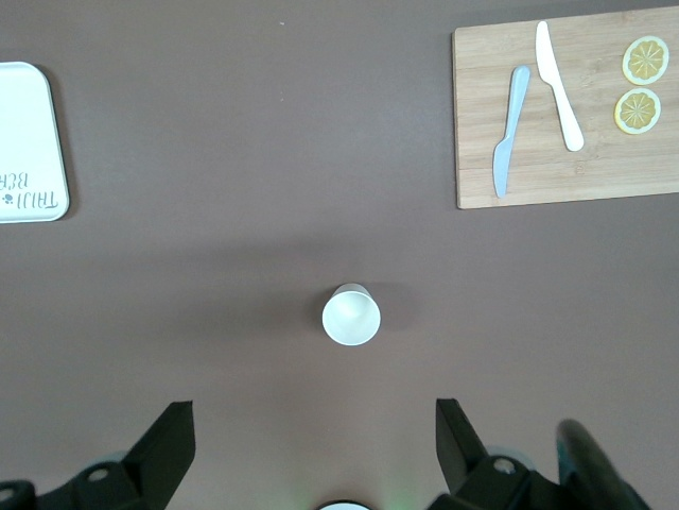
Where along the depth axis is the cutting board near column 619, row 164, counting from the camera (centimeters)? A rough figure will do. 57
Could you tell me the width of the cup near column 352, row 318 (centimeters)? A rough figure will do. 8
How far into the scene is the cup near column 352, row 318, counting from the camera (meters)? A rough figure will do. 0.55
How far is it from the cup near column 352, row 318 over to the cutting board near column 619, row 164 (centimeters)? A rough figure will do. 43
